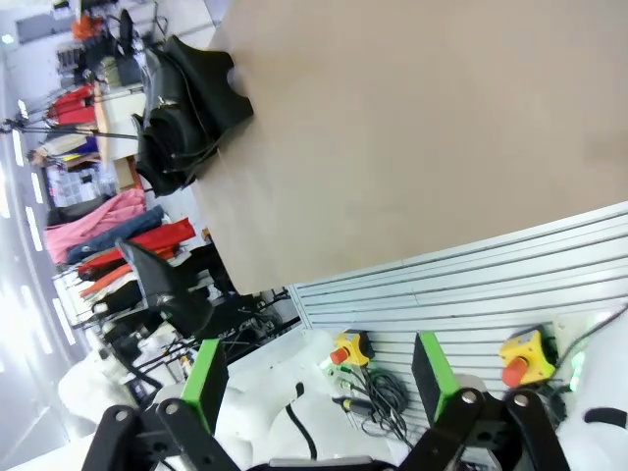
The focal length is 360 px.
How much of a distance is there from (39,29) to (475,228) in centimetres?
606.0

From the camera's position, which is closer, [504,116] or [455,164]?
[504,116]

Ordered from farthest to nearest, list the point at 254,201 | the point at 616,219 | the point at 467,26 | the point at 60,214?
the point at 60,214, the point at 254,201, the point at 616,219, the point at 467,26

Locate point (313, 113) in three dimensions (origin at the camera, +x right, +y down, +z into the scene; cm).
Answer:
(-0.1, -20.9, 55.4)

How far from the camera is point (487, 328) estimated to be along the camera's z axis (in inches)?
23.46

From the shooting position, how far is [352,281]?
869 millimetres

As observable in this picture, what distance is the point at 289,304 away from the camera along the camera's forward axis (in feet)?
9.591

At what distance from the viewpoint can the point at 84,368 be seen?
24.32 inches

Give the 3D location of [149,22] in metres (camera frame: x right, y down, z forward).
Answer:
(-1.753, -2.343, 3.003)

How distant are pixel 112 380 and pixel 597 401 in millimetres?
933

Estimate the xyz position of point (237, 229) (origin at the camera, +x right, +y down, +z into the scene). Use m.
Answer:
(-0.203, -0.034, 0.936)

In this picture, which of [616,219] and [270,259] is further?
[270,259]

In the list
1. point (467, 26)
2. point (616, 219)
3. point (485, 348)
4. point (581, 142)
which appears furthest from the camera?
point (485, 348)

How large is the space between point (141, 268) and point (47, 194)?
6.044 metres

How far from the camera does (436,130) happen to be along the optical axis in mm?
400

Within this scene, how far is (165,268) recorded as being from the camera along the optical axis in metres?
0.732

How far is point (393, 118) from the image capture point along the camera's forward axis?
44.0 cm

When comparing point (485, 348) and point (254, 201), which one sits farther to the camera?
point (254, 201)

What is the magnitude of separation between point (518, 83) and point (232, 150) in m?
0.656

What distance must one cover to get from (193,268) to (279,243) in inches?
60.70

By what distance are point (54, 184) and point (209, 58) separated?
600.4cm

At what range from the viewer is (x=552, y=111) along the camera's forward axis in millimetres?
281

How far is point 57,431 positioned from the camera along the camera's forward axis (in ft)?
9.461
